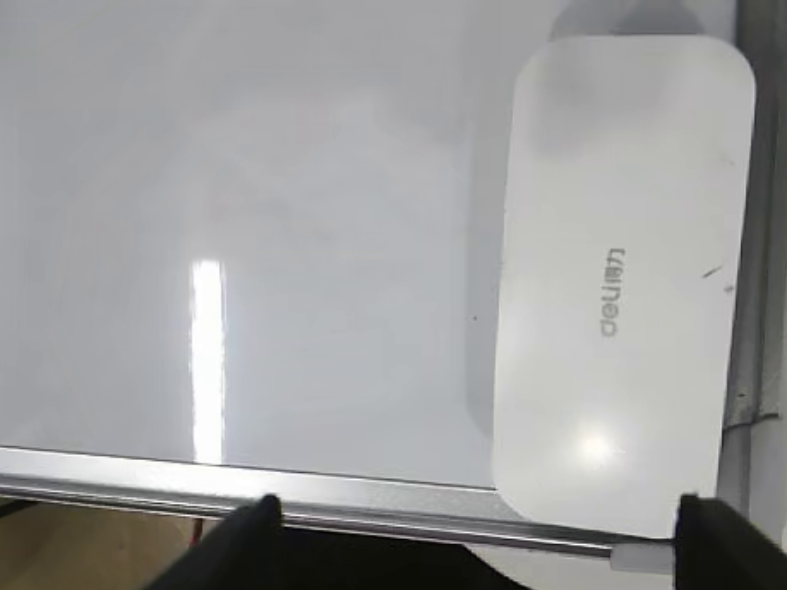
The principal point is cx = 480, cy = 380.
camera frame is x right, y down, z forward. where is the eraser, in mm?
(37, -25, 220)

